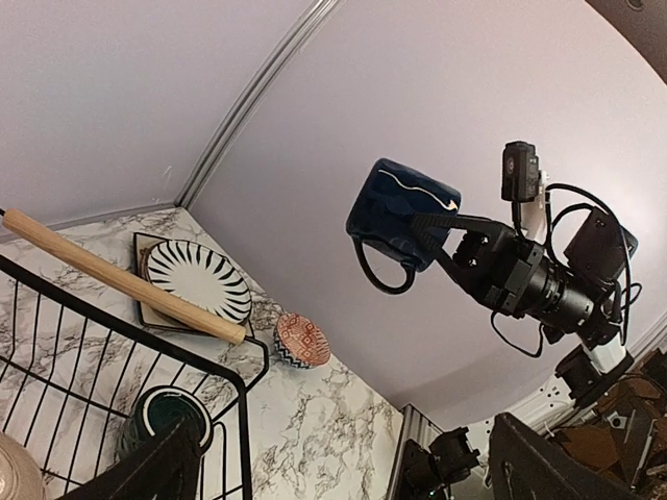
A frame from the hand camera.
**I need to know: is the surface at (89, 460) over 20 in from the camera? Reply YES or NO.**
NO

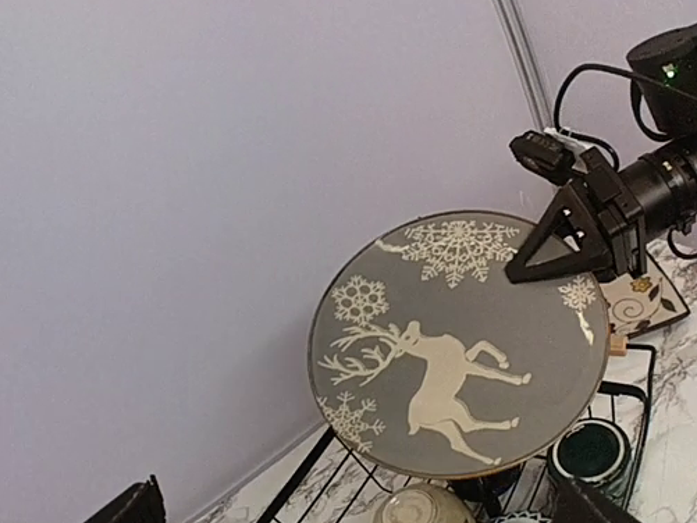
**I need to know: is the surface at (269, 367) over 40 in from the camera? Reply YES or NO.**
NO

